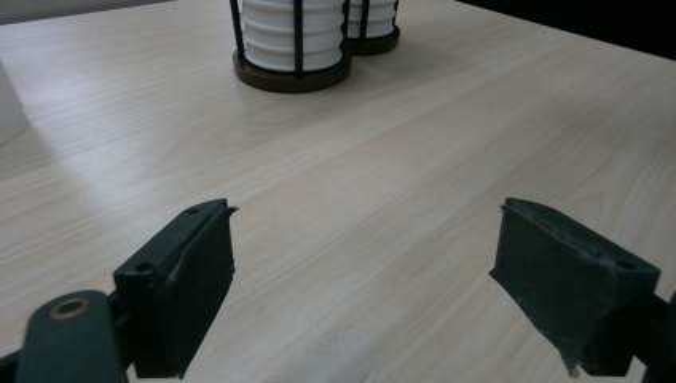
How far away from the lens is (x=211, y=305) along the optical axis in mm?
84

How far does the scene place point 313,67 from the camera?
283mm

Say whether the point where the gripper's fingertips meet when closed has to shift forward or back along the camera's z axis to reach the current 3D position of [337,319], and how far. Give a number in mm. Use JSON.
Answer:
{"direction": "forward", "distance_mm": 30}

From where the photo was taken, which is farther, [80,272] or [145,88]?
[145,88]

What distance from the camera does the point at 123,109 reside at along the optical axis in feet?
0.845

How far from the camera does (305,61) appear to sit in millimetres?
277

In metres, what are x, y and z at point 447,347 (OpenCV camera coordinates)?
(0.043, 0.062, 0.137)

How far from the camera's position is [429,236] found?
0.586 feet

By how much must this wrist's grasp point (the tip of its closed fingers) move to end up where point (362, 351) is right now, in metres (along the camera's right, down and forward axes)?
(0.000, 0.055, 0.021)

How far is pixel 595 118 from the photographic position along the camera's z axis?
0.909 feet

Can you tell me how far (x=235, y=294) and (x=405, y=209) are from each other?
0.099 m

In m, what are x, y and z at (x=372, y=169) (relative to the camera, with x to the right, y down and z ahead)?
(0.021, -0.014, 0.217)

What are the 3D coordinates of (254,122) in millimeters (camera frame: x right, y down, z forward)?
(-61, -51, 252)

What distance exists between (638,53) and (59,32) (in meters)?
0.637

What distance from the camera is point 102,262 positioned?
6.25 inches

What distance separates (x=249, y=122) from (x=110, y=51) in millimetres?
199

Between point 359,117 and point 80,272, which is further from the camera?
point 359,117

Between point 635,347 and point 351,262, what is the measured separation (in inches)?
4.44

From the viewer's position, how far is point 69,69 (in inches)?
11.93

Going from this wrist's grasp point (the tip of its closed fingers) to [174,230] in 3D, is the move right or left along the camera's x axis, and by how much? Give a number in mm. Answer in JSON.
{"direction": "left", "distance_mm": 46}

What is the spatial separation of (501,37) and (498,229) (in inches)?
12.67

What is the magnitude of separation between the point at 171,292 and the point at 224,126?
19.7cm

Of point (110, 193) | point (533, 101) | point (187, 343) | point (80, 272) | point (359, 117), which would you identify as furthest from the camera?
point (533, 101)

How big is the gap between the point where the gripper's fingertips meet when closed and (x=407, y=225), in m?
0.077

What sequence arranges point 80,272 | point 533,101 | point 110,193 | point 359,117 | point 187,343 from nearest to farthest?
point 187,343, point 80,272, point 110,193, point 359,117, point 533,101

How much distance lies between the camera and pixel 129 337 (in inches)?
2.55

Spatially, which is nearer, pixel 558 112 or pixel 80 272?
pixel 80 272
